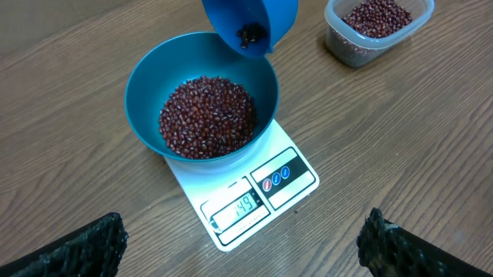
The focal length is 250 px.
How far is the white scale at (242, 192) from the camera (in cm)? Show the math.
Physical size: about 15.2 cm
Edge pixels: (193, 207), (297, 147)
Size in the image = sqrt((297 - 193)^2 + (207 - 147)^2) = 120 px
Depth = focal length * physical size / size in the image = 250 * 15.2 / 120 = 31.7 cm
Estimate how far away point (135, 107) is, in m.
0.278
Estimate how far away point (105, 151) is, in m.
0.350
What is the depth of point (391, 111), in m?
0.381
